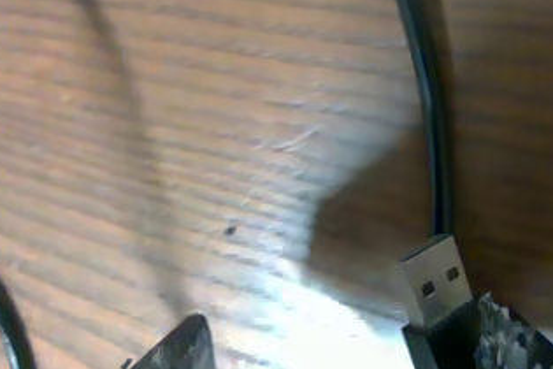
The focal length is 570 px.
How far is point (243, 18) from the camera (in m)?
0.115
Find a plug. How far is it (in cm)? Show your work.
Location: (432, 276)
Endpoints: (407, 343), (478, 335)
Span in pixels = √((478 − 407)² + (343 − 335)²) = 71 px
Actual span ≈ 1.3 cm
Distance = focal length × actual span ÷ span in pixels = 570 × 1.3 ÷ 71 = 10.4 cm
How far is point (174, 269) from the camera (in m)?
0.131
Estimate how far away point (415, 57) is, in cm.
10.2
